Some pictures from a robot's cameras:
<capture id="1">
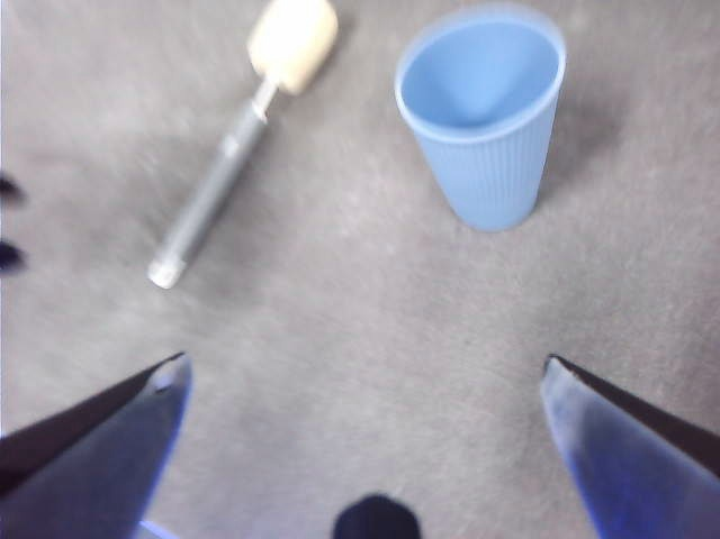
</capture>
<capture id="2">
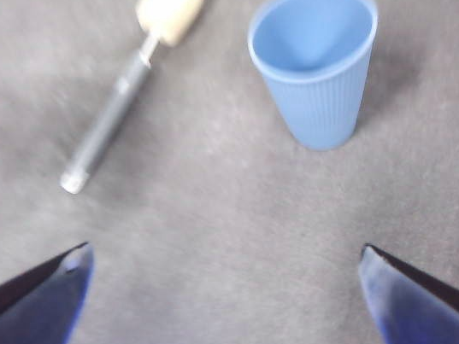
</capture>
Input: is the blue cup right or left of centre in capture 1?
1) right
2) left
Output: 1)
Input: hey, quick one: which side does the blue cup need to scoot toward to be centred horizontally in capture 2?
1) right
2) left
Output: 2)
